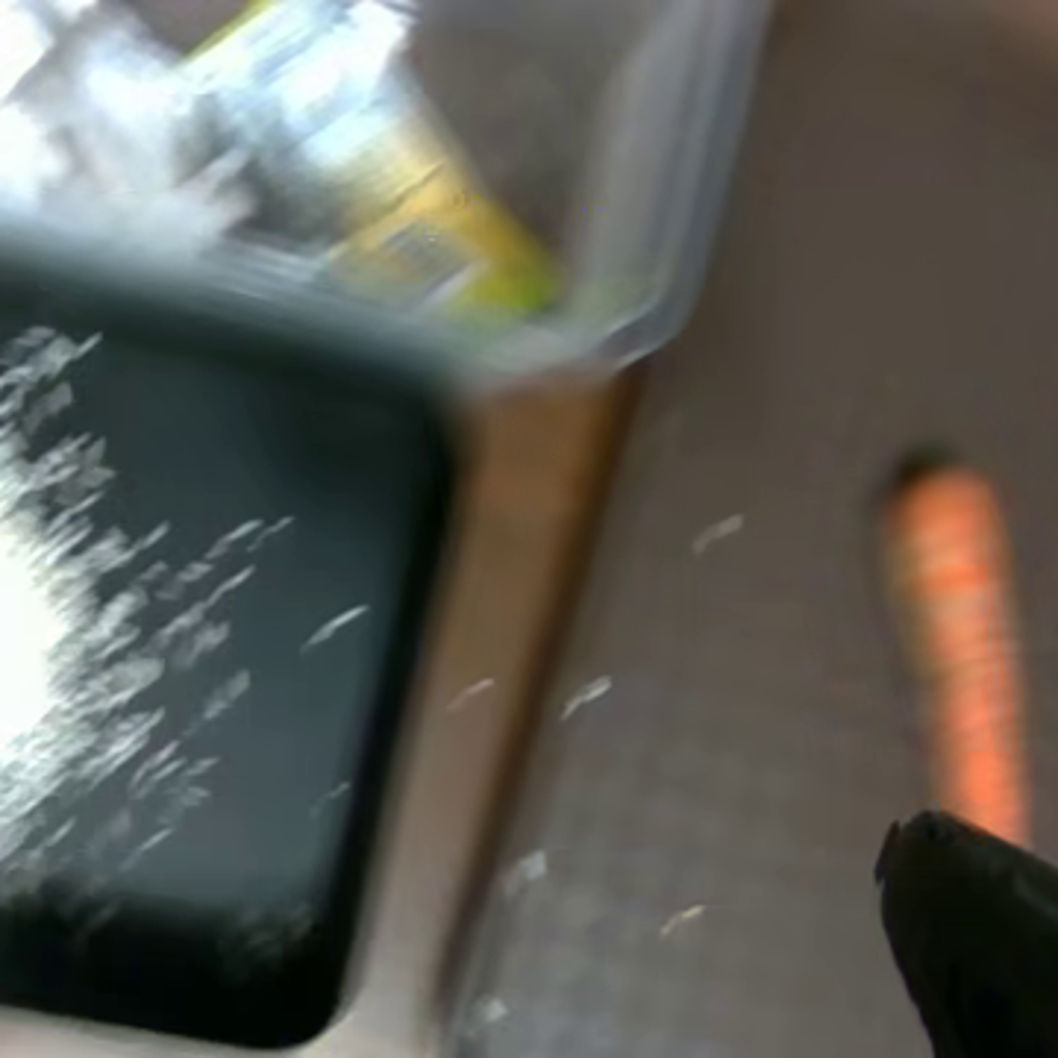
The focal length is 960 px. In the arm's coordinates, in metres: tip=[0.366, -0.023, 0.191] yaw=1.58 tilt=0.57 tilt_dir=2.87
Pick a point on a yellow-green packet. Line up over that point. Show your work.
Yellow-green packet: at (424, 207)
Spot straight below the gripper: (313, 696)
Offset right in the image ~ 0.029 m
Offset up in the image ~ 0.148 m
Image right, in the arm's axes = (cos(yaw), sin(yaw)) = (cos(1.58), sin(1.58)) = (-0.009, 1.000)
Image up, in the arm's axes = (-sin(yaw), cos(yaw)) = (-1.000, -0.009)
Move = offset right * image right + offset up * image up = 0.029 * (-0.009, 1.000) + 0.148 * (-1.000, -0.009) = (-0.148, 0.028) m
New position = tip + move = (0.366, -0.023) + (-0.148, 0.028) = (0.218, 0.005) m
Distance to move = sqrt((-0.148)**2 + 0.028**2) = 0.151 m
Lined up before the move (within 0.02 m)? 0.151 >= 0.02, so no
